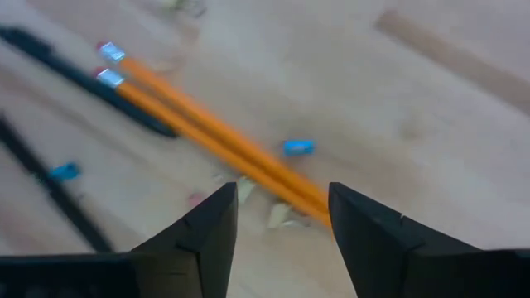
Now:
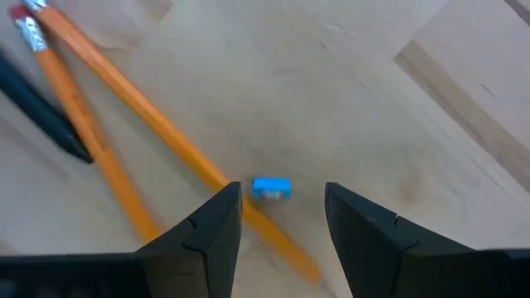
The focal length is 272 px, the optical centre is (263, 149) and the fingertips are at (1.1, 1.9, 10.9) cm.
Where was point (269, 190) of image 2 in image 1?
[297, 149]
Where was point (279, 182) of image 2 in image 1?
[303, 142]
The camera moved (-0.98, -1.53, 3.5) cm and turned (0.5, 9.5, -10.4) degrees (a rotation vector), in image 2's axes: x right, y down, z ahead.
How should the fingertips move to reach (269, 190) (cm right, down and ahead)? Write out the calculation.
Match in image 1: (297, 149)
Lens distortion: small
Corrected for the turn = (297, 149) rotated by (-0.5, -9.5, 10.4) degrees = (251, 153)
Shift in y = 153 - 190 = -37 px
Pixels from centre = 153 - 149 = 4 px
Depth = (focal length · move down - pixels from centre · move ahead) / shift = (272 · (-1.53) - 4 · 3.5) / (-37) = (-416.16 - 14) / (-37) = -430.16 / (-37) = 11.6 cm
Right of the camera = (x - centre x) · depth / focal length = (269 - 263) · 11.6 / 272 = 0.3 cm
Down from the camera = (y - centre y) · depth / focal length = (190 - 149) · 11.6 / 272 = 1.7 cm
From the fingertips = (right, down, depth) - fingertips = (0.3, 1.7, 11.6) - (1.1, 1.9, 10.9) = (-0.8, -0.2, 0.7) cm
Between the fingers? maybe
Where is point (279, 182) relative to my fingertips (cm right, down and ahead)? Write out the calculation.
Match in image 1: (303, 142)
Lens distortion: small
Corrected for the turn = (303, 142) rotated by (-0.5, -9.5, 10.4) degrees = (258, 148)
Shift in y = 148 - 182 = -34 px
Pixels from centre = 148 - 149 = -1 px
Depth = (focal length · move down - pixels from centre · move ahead) / shift = (272 · (-1.53) - (-1) · 3.5) / (-34) = (-416.16 - (-3.5)) / (-34) = -412.66 / (-34) = 12.1 cm
Right of the camera = (x - centre x) · depth / focal length = (279 - 263) · 12.1 / 272 = 0.7 cm
Down from the camera = (y - centre y) · depth / focal length = (182 - 149) · 12.1 / 272 = 1.5 cm
From the fingertips = (right, down, depth) - fingertips = (0.7, 1.5, 12.1) - (1.1, 1.9, 10.9) = (-0.4, -0.4, 1.2) cm
Between the fingers? maybe
